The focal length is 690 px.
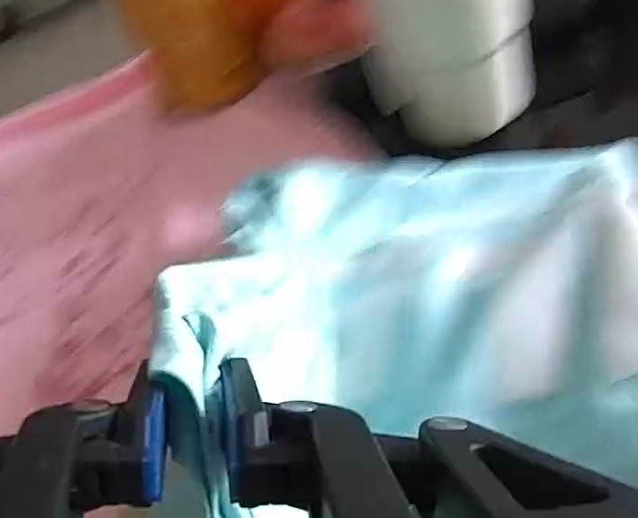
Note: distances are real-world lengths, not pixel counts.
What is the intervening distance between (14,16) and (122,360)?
2322 mm

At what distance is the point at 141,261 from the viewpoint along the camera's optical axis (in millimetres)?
398

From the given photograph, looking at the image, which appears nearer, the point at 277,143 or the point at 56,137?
the point at 277,143

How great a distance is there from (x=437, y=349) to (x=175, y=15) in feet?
1.06

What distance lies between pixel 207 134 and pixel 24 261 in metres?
0.16

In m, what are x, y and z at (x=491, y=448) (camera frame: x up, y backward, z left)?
(-0.026, -0.089, -0.024)

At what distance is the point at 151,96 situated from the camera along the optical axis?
552 millimetres

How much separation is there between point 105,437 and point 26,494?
2.8 cm

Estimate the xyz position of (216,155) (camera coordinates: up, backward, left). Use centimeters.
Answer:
(6.9, -45.5, 6.8)

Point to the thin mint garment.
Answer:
[464, 278]

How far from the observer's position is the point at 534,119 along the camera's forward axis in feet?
1.25

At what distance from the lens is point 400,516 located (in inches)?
2.81

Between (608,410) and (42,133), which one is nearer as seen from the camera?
(608,410)

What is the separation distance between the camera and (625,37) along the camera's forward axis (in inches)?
16.18

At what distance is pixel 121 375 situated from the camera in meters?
0.33

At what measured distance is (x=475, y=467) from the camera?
8.3 centimetres

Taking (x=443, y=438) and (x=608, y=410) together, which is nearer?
(x=443, y=438)

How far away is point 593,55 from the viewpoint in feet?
1.33
